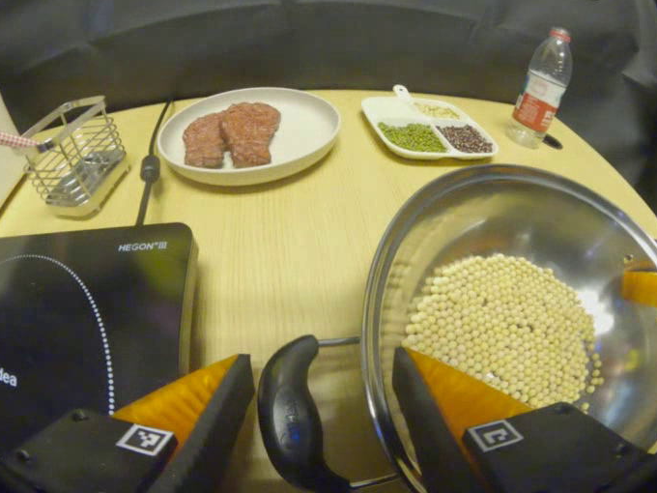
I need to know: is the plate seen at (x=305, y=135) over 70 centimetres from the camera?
No.
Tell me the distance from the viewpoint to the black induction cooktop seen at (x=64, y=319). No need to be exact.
13 centimetres.
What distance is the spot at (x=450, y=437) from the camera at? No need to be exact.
8 centimetres.
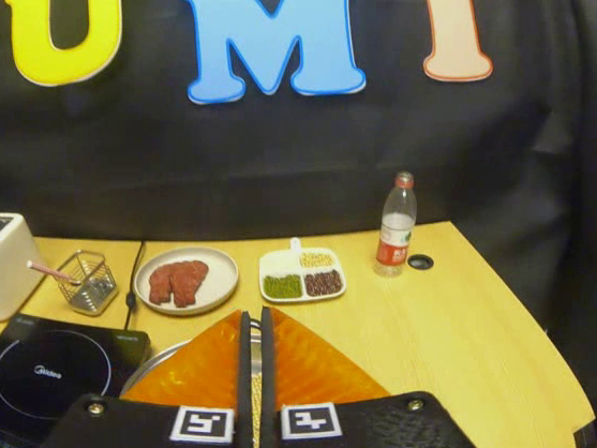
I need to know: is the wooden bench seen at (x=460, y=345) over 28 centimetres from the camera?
Yes.
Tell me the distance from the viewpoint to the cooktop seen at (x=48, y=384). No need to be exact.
33 centimetres.
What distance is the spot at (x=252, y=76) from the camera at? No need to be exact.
59 centimetres.
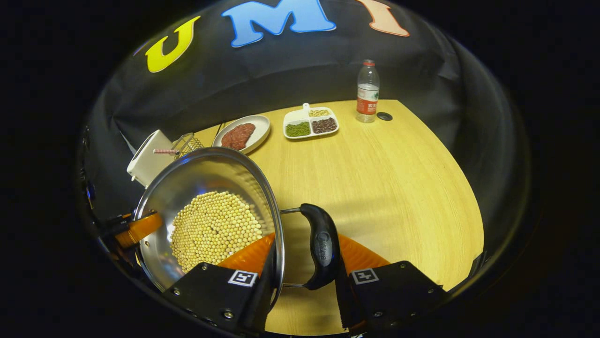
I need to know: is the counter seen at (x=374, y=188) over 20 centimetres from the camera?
Yes.
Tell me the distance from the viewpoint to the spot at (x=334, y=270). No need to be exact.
8 centimetres.
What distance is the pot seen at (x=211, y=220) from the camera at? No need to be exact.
19 centimetres.
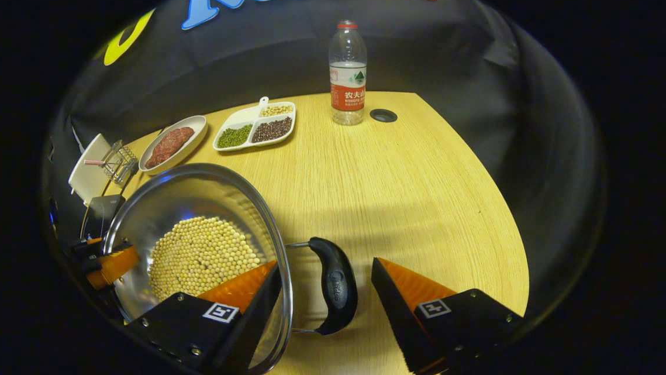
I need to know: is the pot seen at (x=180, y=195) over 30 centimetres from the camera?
No.
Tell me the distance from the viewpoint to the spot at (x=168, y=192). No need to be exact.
18 centimetres.
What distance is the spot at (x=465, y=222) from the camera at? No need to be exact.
18 centimetres.
